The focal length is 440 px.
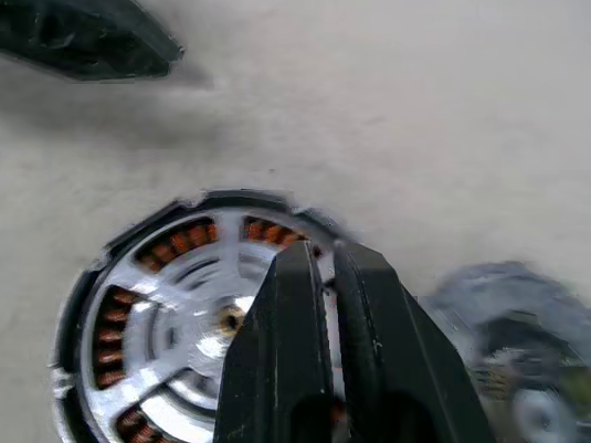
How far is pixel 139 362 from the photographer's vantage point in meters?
0.12

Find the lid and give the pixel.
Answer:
(526, 368)

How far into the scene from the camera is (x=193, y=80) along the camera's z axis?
202mm

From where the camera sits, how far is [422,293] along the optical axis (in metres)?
0.14

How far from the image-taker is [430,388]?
0.06m

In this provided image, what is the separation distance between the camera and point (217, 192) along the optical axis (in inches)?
6.25

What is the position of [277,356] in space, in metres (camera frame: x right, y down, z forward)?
(-0.003, 0.019, 0.063)

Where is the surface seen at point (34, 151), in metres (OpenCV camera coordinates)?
(-0.107, -0.029, 0.172)

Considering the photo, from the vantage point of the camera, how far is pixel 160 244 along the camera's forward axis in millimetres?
136

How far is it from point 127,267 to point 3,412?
0.05 meters

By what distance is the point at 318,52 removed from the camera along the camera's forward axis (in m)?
0.22

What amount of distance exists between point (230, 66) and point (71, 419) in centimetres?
16.2

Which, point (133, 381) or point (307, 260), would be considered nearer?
point (307, 260)

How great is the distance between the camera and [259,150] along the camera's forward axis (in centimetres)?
18.1

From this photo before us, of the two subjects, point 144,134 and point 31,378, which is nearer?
point 31,378

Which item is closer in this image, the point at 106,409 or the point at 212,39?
the point at 106,409

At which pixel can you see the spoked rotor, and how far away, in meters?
(199, 328), 0.123 meters

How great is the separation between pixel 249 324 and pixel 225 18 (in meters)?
0.20

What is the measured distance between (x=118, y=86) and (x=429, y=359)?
183mm
